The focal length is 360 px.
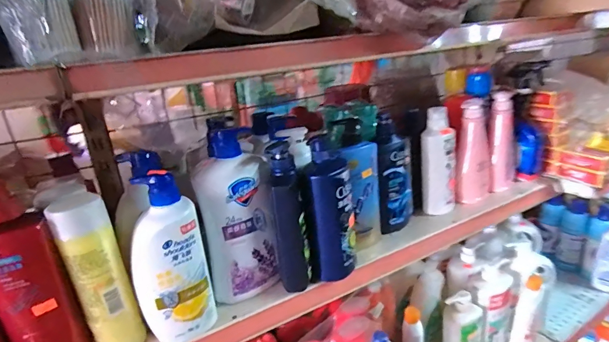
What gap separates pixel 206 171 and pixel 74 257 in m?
0.177

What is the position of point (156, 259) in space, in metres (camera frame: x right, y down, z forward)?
(-0.176, 0.105, 0.432)

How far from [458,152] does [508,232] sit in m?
0.473

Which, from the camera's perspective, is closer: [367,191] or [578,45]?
[367,191]

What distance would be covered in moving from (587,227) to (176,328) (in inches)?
48.40

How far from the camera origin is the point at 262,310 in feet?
1.756

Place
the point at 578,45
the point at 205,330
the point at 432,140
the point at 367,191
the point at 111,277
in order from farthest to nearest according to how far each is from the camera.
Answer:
the point at 578,45 > the point at 432,140 > the point at 367,191 > the point at 205,330 > the point at 111,277

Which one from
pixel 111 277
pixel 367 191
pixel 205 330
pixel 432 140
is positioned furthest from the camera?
pixel 432 140

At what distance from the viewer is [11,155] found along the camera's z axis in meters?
0.598

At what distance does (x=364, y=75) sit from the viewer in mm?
1062

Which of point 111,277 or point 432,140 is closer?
point 111,277

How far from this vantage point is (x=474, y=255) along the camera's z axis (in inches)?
37.11

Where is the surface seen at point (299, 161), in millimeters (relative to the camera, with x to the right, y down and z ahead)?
(-8, -15, 586)

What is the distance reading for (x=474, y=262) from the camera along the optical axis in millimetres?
937

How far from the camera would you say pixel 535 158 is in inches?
32.86

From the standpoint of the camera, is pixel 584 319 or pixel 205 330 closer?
pixel 205 330

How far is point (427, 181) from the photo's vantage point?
728 mm

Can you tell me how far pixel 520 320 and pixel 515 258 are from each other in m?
0.148

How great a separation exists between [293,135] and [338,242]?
186 mm

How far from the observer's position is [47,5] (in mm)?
344

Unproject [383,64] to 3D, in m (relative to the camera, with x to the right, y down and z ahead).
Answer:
(0.206, -0.276, 0.936)

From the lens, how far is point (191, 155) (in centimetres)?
62.1

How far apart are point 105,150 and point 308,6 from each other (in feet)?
1.328
